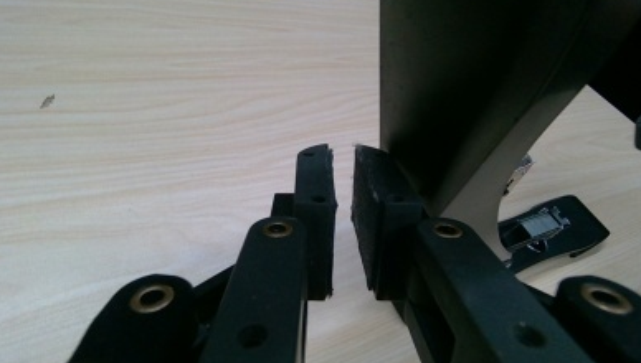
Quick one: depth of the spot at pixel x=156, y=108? 28.3 cm
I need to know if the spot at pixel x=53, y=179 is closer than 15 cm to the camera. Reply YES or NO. NO
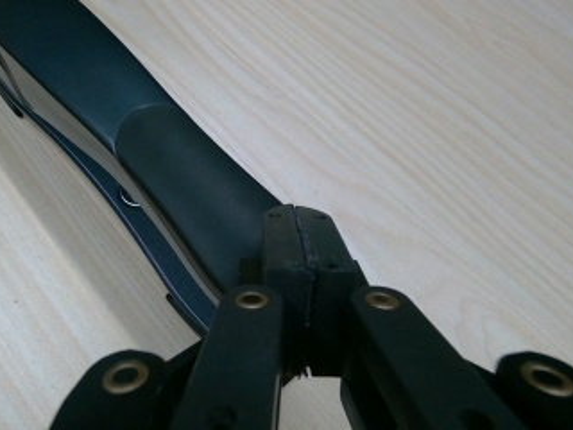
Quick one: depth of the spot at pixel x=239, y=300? 7.3 cm
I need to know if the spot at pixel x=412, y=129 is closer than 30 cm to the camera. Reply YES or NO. YES
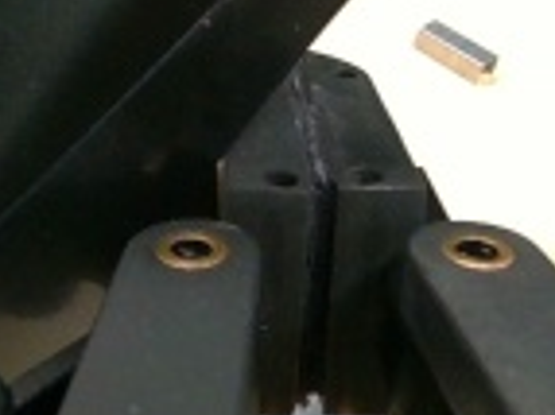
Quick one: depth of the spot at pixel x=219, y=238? 7.9 cm
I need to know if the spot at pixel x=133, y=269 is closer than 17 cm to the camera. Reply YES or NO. YES
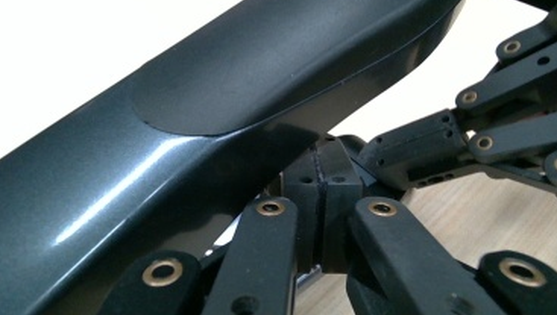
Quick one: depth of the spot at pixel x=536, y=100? 11.0 cm
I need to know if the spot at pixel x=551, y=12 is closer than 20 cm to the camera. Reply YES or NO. YES
